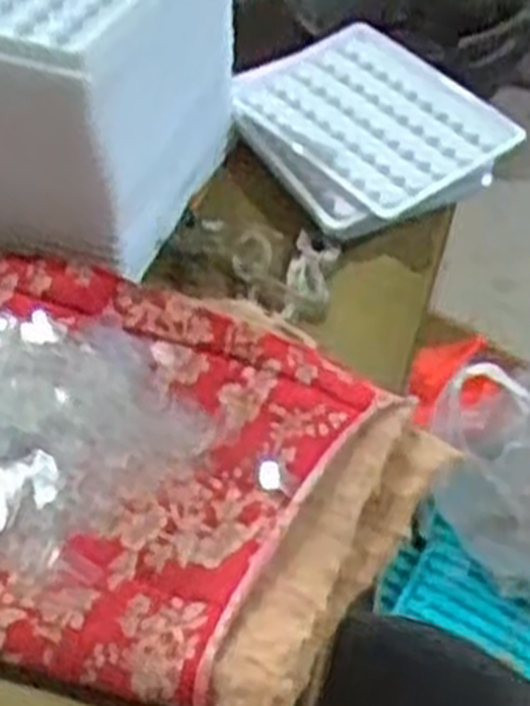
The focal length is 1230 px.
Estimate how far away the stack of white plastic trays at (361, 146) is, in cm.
61.6
